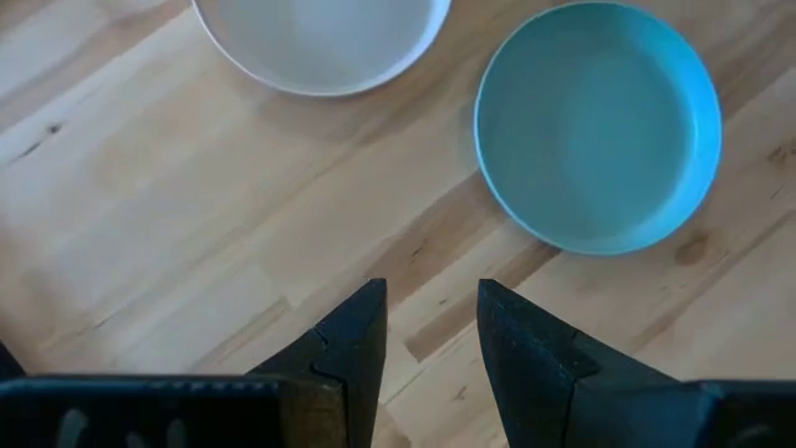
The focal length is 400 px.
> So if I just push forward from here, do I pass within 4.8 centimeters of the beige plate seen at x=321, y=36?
no
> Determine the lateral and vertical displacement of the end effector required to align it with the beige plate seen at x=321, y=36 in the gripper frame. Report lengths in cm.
The gripper should go 7.0 centimeters to the left and 8.7 centimeters up.
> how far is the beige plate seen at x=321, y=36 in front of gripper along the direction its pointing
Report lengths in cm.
Something like 23.2 centimeters.
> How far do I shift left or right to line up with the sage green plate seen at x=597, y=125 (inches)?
Roughly 5.6 inches to the right.
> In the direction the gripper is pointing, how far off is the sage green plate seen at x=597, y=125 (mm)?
About 224 millimeters along the axis.
